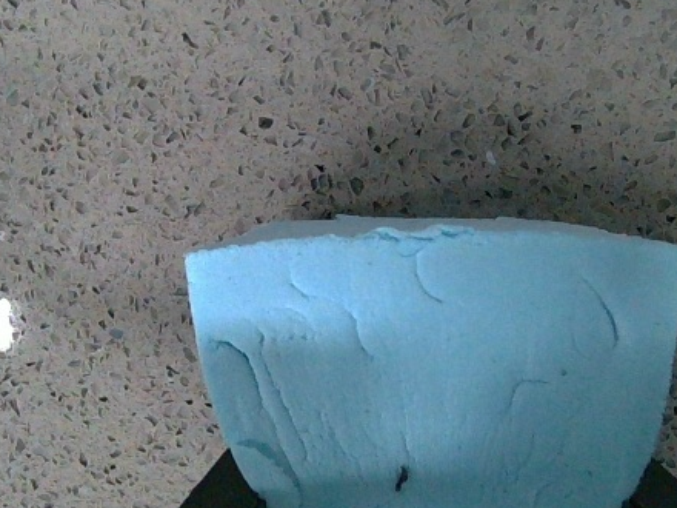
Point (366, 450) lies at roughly 0.073 m from the camera.
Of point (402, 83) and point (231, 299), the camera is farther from point (402, 83).
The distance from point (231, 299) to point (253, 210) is 0.062 m.
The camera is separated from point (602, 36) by 0.118 m.
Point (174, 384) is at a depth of 0.143 m.
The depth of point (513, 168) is 0.123 m.
